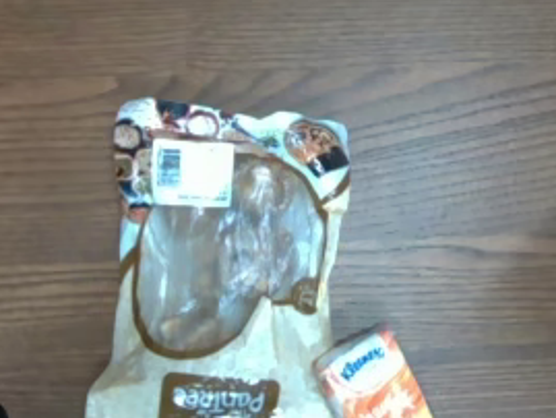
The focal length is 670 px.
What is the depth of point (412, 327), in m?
0.440
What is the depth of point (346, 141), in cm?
45.3
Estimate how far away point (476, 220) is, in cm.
45.3
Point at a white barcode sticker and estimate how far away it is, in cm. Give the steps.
Pixel: (191, 168)
Edge pixels: (151, 171), (232, 175)
Span in the image = √((232 − 151)² + (175 − 171)²) = 81 px
Actual span ≈ 4.9 cm
Distance = focal length × actual span ÷ span in the image = 670 × 4.9 ÷ 81 = 40.5 cm
